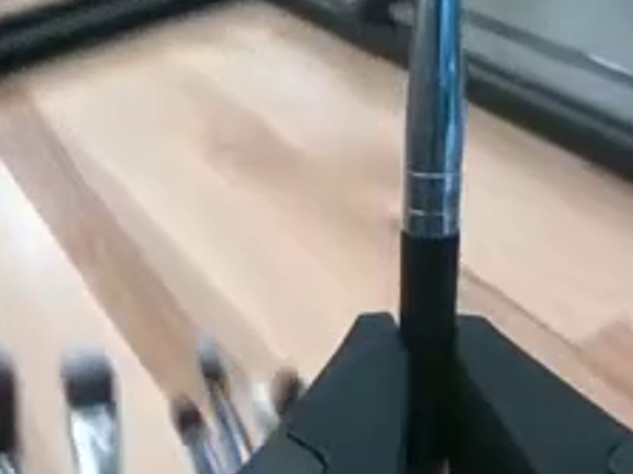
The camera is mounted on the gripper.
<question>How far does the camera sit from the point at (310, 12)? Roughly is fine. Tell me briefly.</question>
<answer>About 0.63 m from the camera.</answer>
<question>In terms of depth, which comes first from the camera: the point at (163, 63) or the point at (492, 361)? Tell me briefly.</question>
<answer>The nearer one is the point at (492, 361).</answer>
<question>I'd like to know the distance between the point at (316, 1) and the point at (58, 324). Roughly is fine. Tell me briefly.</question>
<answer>roughly 0.33 m</answer>
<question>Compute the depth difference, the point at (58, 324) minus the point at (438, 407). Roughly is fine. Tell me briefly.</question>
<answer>The point at (58, 324) is 0.29 m farther back.</answer>
